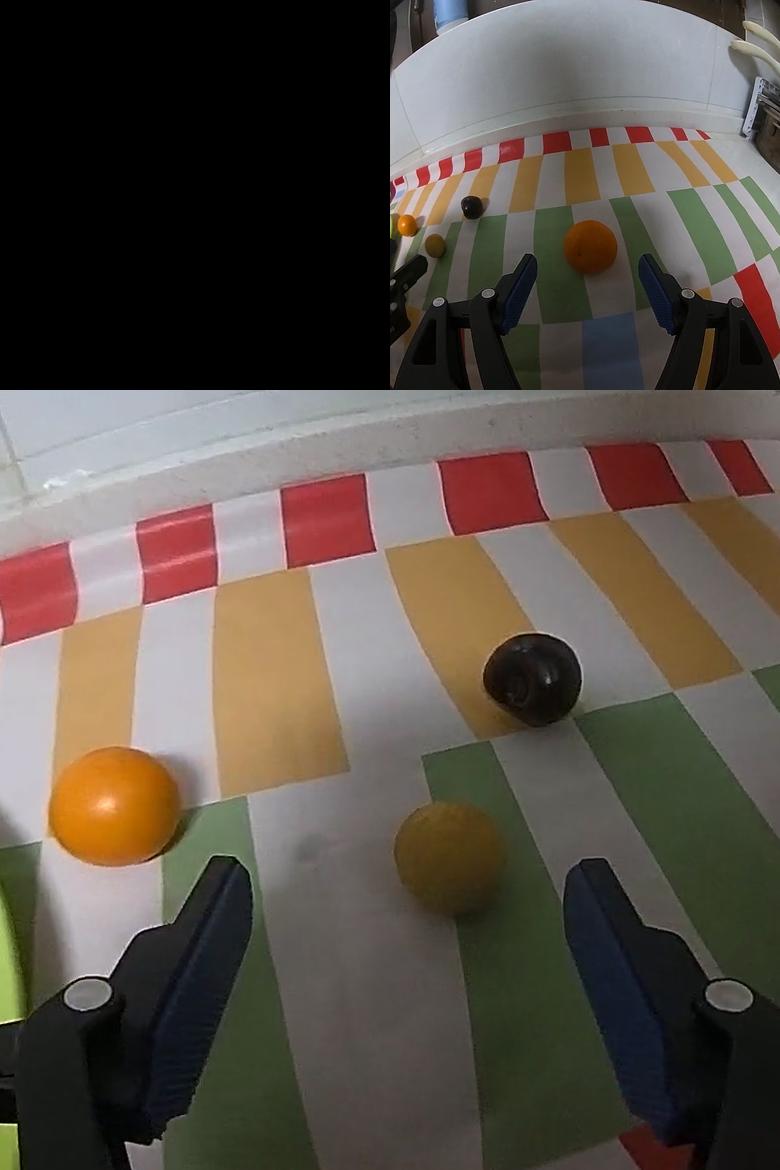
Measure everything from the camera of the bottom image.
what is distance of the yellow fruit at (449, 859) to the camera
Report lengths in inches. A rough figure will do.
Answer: 6 inches.
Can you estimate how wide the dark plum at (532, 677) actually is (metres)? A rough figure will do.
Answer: 0.03 metres.
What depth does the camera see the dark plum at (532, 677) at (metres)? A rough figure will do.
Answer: 0.18 metres.
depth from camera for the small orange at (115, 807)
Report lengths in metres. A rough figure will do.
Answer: 0.15 metres.
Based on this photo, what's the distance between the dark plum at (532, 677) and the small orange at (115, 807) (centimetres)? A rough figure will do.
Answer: 12 centimetres.
